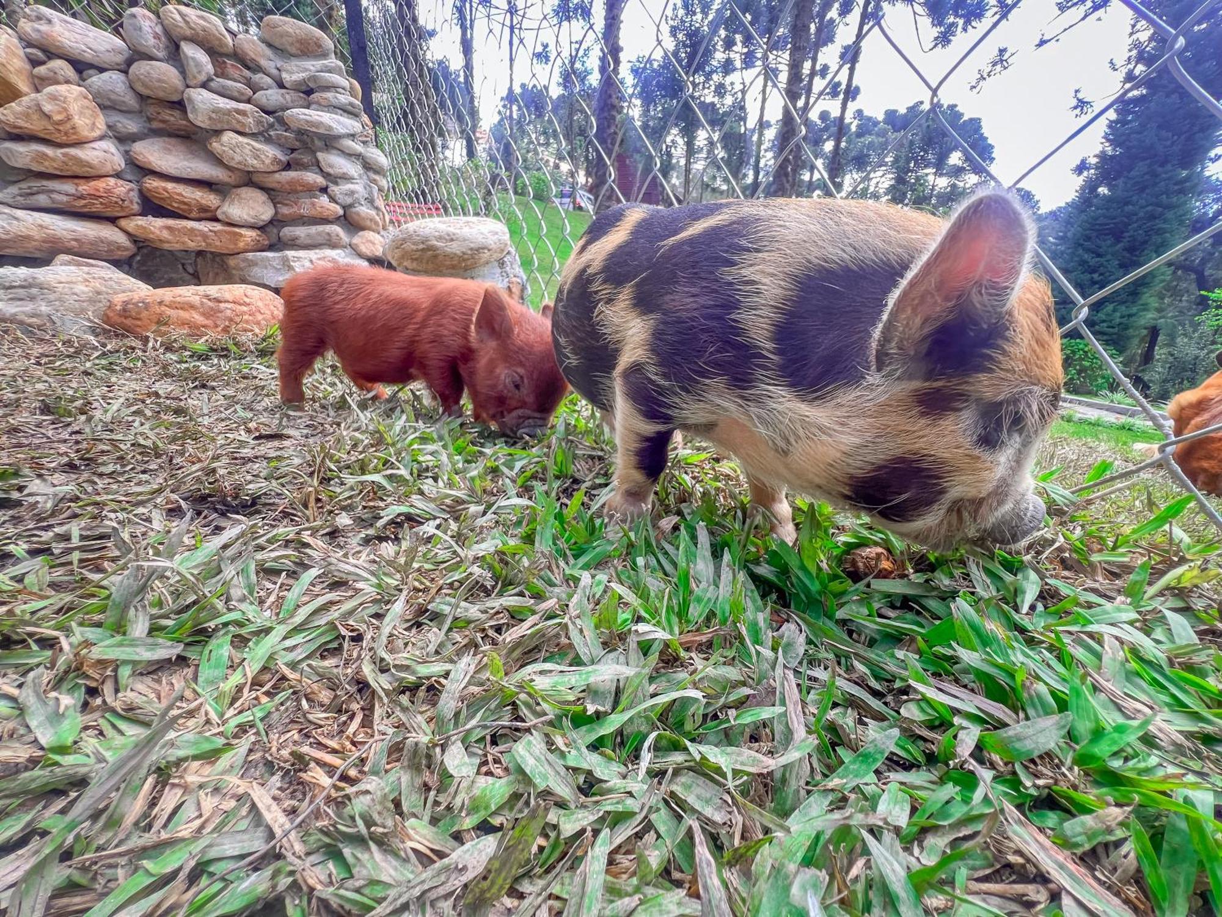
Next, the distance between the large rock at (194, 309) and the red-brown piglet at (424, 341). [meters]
Approximately 0.641 meters.
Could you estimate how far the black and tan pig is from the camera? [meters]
Roughly 0.453 meters.
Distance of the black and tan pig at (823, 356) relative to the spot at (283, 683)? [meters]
Roughly 0.395 meters in a straight line.
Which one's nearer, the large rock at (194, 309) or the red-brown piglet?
The red-brown piglet.
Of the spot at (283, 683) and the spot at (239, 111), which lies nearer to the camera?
It's the spot at (283, 683).
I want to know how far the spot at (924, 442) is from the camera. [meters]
About 0.433 meters from the camera.
